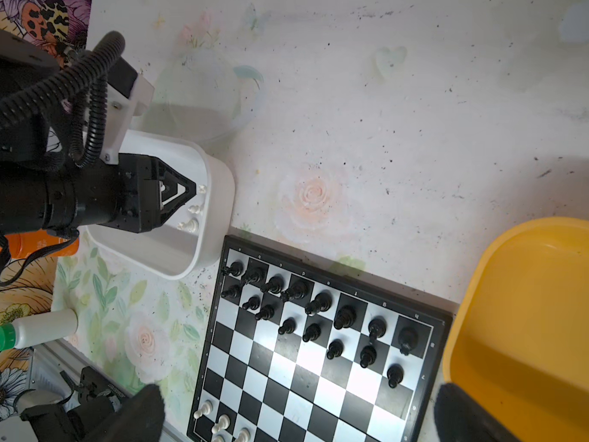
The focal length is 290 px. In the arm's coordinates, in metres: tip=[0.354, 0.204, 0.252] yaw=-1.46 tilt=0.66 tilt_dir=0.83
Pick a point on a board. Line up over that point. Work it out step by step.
Board: pixel (326, 410)
Spot straight below the gripper: (398, 287)
Offset right in the picture ≈ -0.076 m
Offset up in the picture ≈ -0.132 m
Picture right, in the arm's axes = (cos(yaw), sin(yaw)) = (cos(-1.46), sin(-1.46)) = (0.111, -0.994)
Picture up, in the arm's axes = (-sin(yaw), cos(yaw)) = (0.994, 0.111)
Move = offset right × picture right + offset up × picture up = -0.076 × (0.111, -0.994) + (-0.132) × (0.994, 0.111) = (-0.140, 0.061) m
Goal = tip + move = (0.354, 0.204) + (-0.140, 0.061) = (0.214, 0.265) m
Length of the move = √((-0.140)² + 0.061²) = 0.153 m
Lined up already (within 0.02 m)? 0.153 ≥ 0.02, so no
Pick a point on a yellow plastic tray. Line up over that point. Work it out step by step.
Yellow plastic tray: pixel (583, 345)
Spot straight below the gripper: (398, 287)
Offset right in the picture ≈ 0.149 m
Offset up in the picture ≈ -0.035 m
Picture right, in the arm's axes = (cos(yaw), sin(yaw)) = (cos(-1.46), sin(-1.46)) = (0.111, -0.994)
Picture up, in the arm's axes = (-sin(yaw), cos(yaw)) = (0.994, 0.111)
Move = offset right × picture right + offset up × picture up = 0.149 × (0.111, -0.994) + (-0.035) × (0.994, 0.111) = (-0.018, -0.152) m
Goal = tip + move = (0.354, 0.204) + (-0.018, -0.152) = (0.336, 0.052) m
Length of the move = √((-0.018)² + (-0.152)²) = 0.153 m
Lined up already (within 0.02 m)? 0.153 ≥ 0.02, so no
